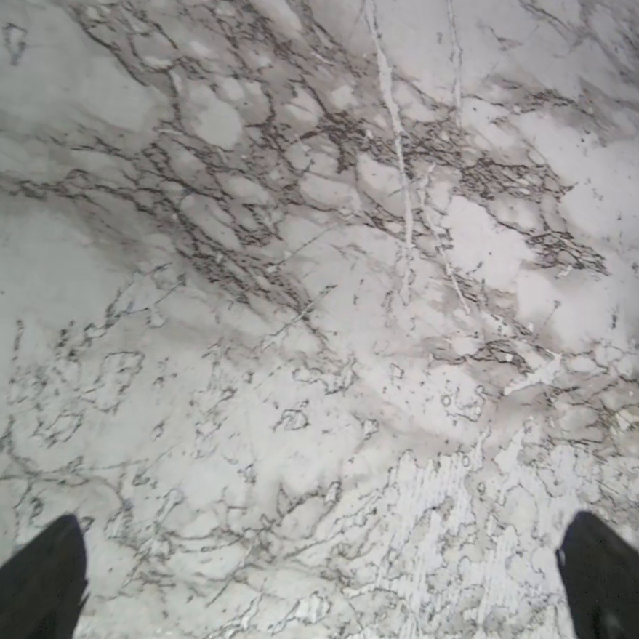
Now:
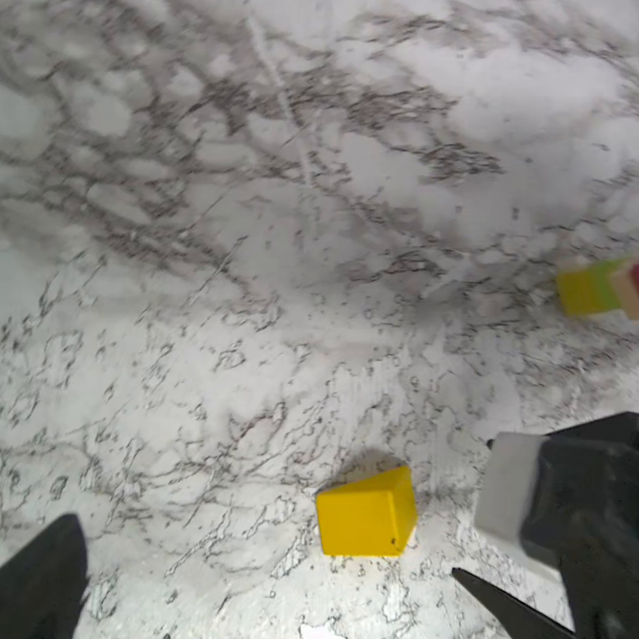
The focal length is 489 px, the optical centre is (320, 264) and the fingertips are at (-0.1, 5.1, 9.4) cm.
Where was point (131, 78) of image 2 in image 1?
[250, 90]
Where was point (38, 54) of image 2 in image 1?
[162, 43]
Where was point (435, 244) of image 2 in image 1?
[526, 337]
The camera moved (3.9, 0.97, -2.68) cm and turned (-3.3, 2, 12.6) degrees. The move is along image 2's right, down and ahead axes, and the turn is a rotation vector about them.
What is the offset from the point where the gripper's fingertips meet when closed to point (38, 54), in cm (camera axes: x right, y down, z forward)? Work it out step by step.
Same point in image 1: (162, 43)
Lens distortion: small, but non-square pixels can throw off triangulation
Depth ≈ 23.8 cm
Right of the camera ≈ -13.8 cm
Down from the camera ≈ -9.6 cm
Offset = (right, down, depth) − fingertips = (-13.8, -9.6, 23.8) − (-0.1, 5.1, 9.4) = (-13.7, -14.7, 14.4) cm
Would closing now pinch that exact spot? no
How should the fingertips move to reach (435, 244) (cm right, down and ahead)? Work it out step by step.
Same point in image 1: (526, 337)
Lens distortion: small
With the camera's turn undone = (526, 337) rotated by (3.3, -2, -12.6) degrees = (513, 264)
Disparity in x = 513 − 435 = 78 px
Pixels from centre = 513 − 320 = 193 px
Depth = (focal length × move right − pixels from centre × move ahead) ÷ disparity = (489 × 3.9 − 193 × (-2.68)) ÷ 78 = (1907.1 − (-517.24)) ÷ 78 = 2424.34 ÷ 78 = 31.1 cm
Right of the camera = (x − centre x) × depth ÷ focal length = (435 − 320) × 31.1 ÷ 489 = 7.3 cm
Down from the camera = (y − centre y) × depth ÷ focal length = (244 − 264) × 31.1 ÷ 489 = -1.3 cm
Offset = (right, down, depth) − fingertips = (7.3, -1.3, 31.1) − (-0.1, 5.1, 9.4) = (7.4, -6.4, 21.7) cm
Would closing now pinch that exact spot? no
